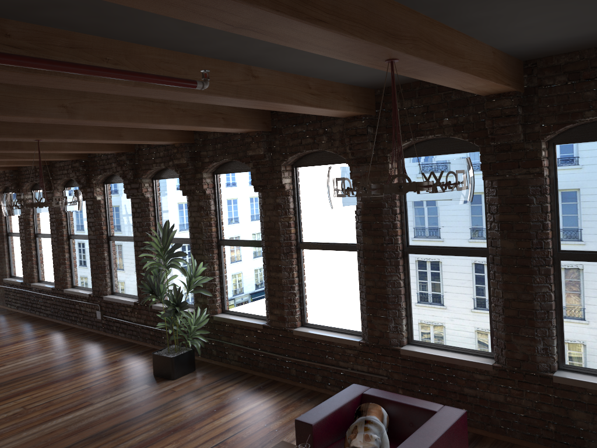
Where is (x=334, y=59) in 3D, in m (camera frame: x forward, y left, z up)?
(3.93, -0.27, 1.07)

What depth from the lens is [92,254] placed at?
929cm

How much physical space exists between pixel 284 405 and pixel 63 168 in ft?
21.2

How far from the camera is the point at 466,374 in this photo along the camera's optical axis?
4943 mm

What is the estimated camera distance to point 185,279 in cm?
790

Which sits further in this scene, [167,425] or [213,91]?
[167,425]

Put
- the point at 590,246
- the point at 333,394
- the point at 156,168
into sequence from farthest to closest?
the point at 156,168 → the point at 333,394 → the point at 590,246

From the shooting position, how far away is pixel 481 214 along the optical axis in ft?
16.2

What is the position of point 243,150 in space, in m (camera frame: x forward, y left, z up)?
(6.61, 0.70, 0.64)

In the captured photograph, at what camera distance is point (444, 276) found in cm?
520

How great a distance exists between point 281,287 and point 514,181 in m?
3.07

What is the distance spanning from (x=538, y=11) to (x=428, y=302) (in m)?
3.16

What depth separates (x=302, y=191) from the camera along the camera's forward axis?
634cm

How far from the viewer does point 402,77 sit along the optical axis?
479 cm

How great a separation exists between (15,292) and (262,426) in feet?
28.4

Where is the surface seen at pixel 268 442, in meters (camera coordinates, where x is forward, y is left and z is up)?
(4.97, 0.29, -2.33)

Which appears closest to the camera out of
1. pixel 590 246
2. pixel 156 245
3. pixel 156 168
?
pixel 590 246

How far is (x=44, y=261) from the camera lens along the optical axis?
35.8ft

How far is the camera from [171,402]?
6044mm

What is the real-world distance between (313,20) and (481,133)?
9.75 feet

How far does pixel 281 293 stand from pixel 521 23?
4200 millimetres

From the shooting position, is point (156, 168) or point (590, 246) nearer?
point (590, 246)
